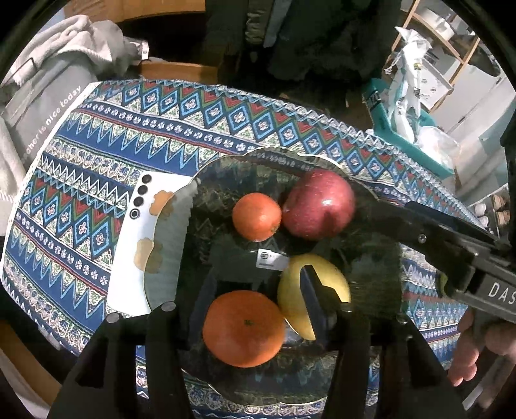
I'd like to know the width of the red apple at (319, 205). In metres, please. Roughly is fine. 0.06
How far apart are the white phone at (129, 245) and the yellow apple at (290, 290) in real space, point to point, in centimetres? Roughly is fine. 16
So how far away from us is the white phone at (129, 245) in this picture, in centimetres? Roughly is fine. 17
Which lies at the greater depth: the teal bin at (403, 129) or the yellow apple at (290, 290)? teal bin
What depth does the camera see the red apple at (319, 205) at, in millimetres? 159
